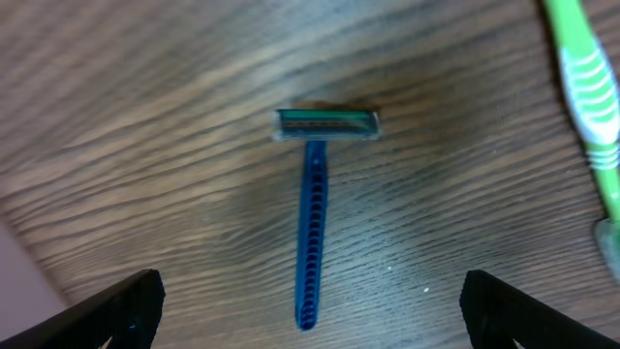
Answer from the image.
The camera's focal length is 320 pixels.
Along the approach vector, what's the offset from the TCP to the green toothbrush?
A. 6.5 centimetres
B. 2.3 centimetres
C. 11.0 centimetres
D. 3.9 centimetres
D
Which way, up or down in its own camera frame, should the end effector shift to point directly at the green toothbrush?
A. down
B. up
B
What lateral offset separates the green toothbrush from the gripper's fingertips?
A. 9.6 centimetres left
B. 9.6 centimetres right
B
